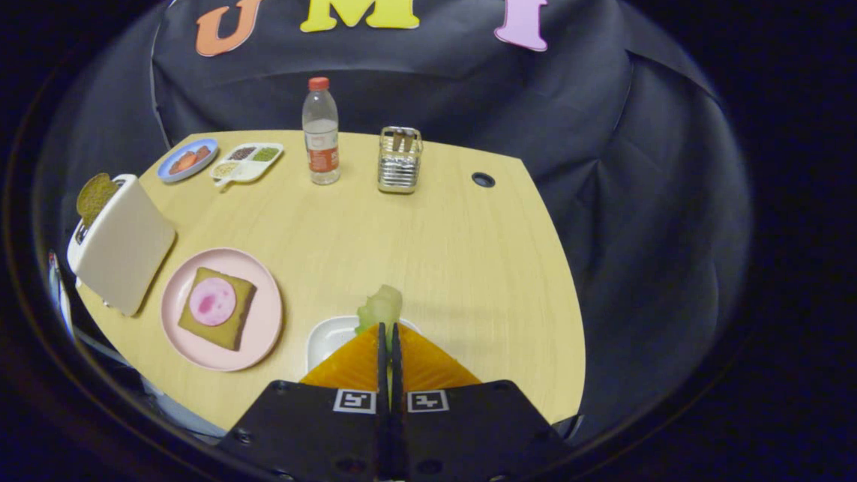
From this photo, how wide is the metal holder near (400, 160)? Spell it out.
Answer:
Seven centimetres
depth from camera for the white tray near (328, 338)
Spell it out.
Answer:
Twenty-five centimetres
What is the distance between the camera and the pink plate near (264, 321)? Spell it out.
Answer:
Twenty-four centimetres
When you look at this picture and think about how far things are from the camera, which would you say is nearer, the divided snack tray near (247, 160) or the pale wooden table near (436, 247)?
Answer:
The pale wooden table
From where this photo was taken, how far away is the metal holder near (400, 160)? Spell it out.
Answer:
Forty-one centimetres
